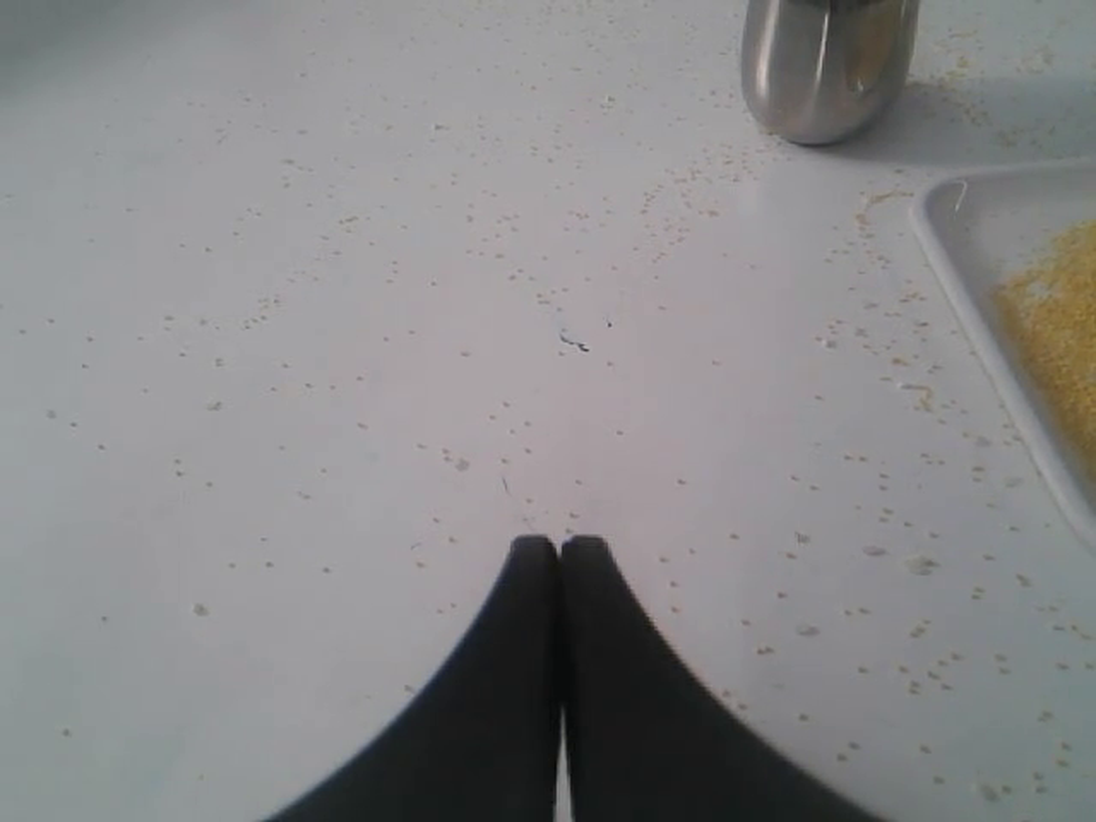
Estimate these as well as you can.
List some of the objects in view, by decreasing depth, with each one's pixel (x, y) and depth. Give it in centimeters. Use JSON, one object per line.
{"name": "metal cup", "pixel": [817, 72], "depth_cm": 37.0}
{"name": "white plastic tray", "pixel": [976, 230], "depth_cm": 34.3}
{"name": "yellow grain", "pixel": [1048, 309], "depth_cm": 30.9}

